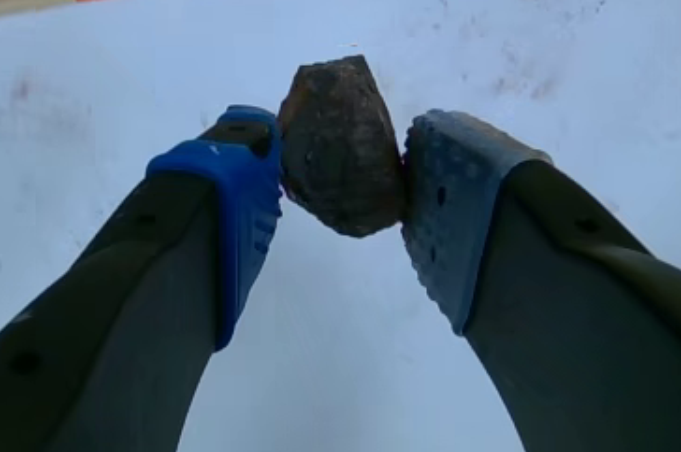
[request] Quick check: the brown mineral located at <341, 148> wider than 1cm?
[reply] yes
